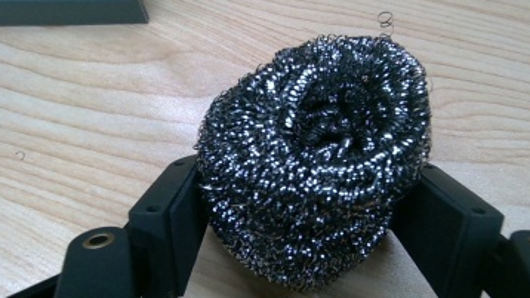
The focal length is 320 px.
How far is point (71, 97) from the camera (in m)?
0.131
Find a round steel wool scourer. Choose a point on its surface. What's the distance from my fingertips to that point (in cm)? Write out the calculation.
Where the fingertips would meet: pixel (298, 186), depth ≈ 11.2 cm
Round steel wool scourer: pixel (320, 208), depth ≈ 6.4 cm
Forward = object depth - fingertip depth = 6.4 - 11.2 = -4.8 cm
Right of the fingertips ≈ 0.1 cm
Down from the fingertips ≈ 0.2 cm
Distance = sqrt(forward^2 + right^2 + down^2) = sqrt((-4.8)^2 + 0.1^2 + 0.2^2) = 4.8 cm
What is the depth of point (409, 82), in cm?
7.4
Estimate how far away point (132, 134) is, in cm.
12.4
